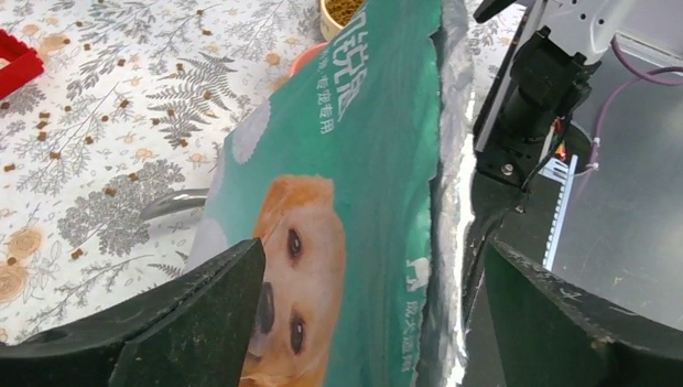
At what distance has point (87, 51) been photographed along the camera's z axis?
0.623 m

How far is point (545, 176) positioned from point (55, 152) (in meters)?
0.572

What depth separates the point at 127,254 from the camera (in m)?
0.486

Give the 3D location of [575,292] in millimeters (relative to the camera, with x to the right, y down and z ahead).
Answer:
(50, 21, 98)

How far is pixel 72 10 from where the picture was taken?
65.8 cm

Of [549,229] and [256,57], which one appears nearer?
[549,229]

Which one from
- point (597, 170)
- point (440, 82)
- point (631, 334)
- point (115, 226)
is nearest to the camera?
point (631, 334)

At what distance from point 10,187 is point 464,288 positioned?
48.6 centimetres

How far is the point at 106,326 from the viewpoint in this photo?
8.2 centimetres

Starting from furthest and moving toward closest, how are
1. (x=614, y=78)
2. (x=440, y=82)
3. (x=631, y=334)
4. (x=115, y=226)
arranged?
(x=614, y=78) → (x=115, y=226) → (x=440, y=82) → (x=631, y=334)

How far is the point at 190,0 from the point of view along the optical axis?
0.692 metres

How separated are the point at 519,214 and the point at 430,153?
0.470 m

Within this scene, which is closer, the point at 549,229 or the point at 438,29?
the point at 438,29

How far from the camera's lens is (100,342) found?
0.072 meters

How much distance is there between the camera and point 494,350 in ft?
1.509

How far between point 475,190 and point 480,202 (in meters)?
0.017

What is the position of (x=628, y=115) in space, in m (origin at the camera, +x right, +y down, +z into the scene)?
(0.418, -0.114, 0.653)

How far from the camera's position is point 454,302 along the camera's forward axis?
3.89 inches

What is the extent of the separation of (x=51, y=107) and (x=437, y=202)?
0.590 m

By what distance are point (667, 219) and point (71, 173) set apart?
0.702 meters

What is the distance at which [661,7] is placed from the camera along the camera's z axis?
70.6cm

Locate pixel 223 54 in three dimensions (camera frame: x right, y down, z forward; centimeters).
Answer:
(-15.6, -18.4, 64.1)

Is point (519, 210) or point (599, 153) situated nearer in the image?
point (519, 210)
